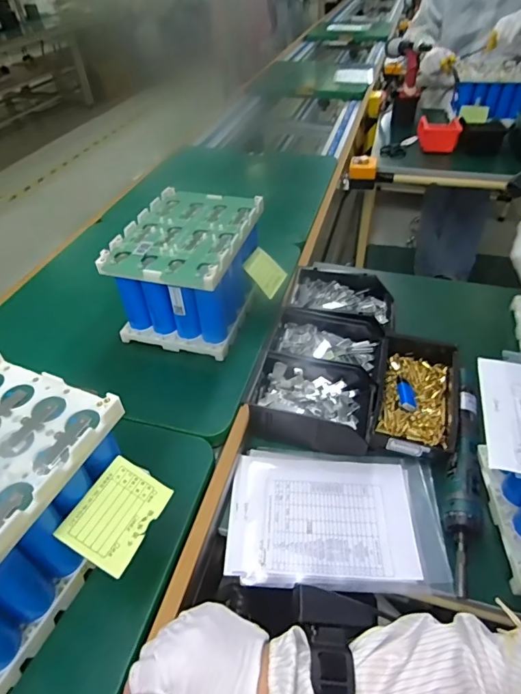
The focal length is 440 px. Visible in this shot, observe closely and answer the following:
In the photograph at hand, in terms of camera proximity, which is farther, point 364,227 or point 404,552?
point 364,227

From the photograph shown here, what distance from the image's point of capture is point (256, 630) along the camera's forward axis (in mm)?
391

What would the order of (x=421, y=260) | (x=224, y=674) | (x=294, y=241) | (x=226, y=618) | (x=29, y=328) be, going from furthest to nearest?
(x=421, y=260), (x=294, y=241), (x=29, y=328), (x=226, y=618), (x=224, y=674)

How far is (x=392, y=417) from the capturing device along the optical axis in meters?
0.593

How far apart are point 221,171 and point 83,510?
107.7 centimetres

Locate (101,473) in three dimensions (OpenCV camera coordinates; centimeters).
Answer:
(-15.8, 12.5, 43.5)

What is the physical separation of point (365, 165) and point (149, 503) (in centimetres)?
109.2

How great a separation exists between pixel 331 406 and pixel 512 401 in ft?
0.770

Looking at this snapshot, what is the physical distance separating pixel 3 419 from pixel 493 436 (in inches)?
18.82

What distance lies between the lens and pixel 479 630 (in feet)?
1.234

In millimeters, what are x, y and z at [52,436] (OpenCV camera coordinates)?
(-193, 84, 407)

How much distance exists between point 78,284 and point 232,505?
573 mm

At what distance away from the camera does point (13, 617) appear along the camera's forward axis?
392 millimetres

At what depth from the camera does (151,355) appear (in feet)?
2.298

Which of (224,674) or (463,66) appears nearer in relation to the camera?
(224,674)

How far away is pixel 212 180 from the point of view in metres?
1.234

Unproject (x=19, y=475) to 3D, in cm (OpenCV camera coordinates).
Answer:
(-20.9, 11.1, 37.9)

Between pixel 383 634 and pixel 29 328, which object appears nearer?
pixel 383 634

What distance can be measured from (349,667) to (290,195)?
99.9 centimetres

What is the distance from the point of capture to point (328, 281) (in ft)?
2.583

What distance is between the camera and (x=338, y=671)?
0.355m

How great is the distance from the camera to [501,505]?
0.518 m

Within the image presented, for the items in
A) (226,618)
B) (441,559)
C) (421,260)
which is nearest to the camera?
(226,618)
